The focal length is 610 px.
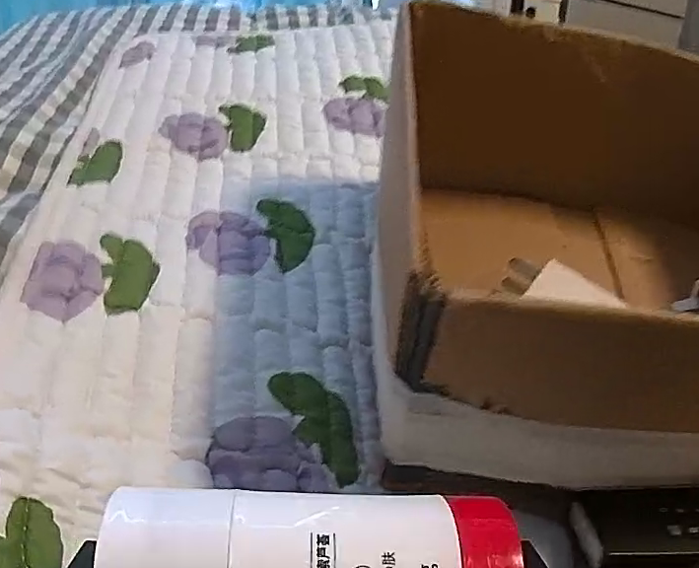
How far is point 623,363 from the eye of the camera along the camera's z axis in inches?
5.65

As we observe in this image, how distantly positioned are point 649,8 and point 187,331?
188.3 cm

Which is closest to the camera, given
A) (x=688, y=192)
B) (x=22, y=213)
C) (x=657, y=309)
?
(x=22, y=213)

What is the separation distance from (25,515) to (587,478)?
0.573 ft

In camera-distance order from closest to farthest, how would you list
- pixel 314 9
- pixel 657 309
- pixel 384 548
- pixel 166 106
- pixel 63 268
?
1. pixel 384 548
2. pixel 63 268
3. pixel 657 309
4. pixel 166 106
5. pixel 314 9

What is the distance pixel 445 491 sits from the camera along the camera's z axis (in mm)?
206

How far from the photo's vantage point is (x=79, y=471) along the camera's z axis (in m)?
0.160

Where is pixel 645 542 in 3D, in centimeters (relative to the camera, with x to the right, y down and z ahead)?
(10.3, 8.3, 17.5)

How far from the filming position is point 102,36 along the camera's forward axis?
1.399 ft

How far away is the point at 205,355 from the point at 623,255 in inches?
8.89

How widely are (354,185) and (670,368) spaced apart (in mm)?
214

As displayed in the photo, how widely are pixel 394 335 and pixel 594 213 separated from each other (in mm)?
225

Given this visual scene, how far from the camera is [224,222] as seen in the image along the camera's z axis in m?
0.288

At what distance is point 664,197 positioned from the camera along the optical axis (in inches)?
12.73

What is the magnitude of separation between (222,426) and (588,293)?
0.162m

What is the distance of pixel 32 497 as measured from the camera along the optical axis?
14.3 centimetres

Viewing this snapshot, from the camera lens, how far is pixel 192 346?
224 millimetres

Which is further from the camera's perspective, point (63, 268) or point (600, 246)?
point (600, 246)

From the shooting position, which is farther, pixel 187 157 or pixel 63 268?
pixel 187 157

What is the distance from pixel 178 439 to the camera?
0.191 meters

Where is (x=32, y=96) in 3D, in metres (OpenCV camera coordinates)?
(-0.200, -0.130, 0.342)

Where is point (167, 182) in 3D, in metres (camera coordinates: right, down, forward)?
(-0.092, -0.054, 0.299)

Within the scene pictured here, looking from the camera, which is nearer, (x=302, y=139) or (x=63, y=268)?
(x=63, y=268)
